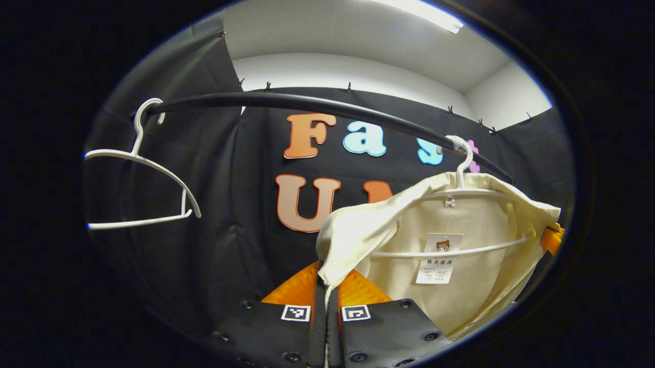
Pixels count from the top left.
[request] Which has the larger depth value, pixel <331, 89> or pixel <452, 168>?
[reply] Pixel <331, 89>.
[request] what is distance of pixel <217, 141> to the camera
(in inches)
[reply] Around 25.4 inches.
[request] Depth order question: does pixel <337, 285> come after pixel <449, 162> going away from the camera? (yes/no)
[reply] No.
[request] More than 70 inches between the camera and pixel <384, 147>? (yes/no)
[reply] No.
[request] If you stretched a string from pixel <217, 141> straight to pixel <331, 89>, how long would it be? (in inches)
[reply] Around 30.0 inches.
